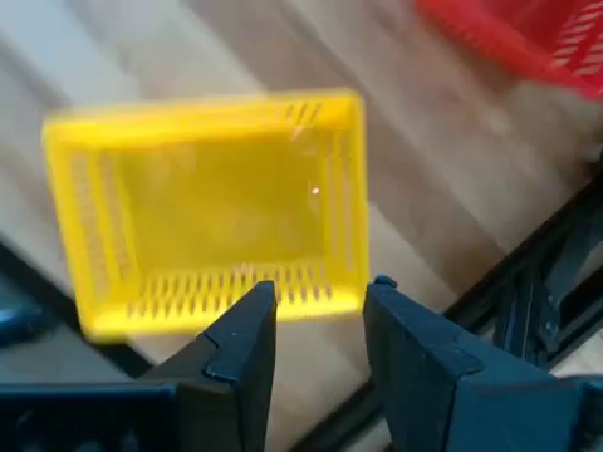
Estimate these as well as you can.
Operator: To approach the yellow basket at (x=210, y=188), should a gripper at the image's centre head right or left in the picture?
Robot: left
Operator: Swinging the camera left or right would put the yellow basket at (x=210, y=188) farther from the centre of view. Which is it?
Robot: right
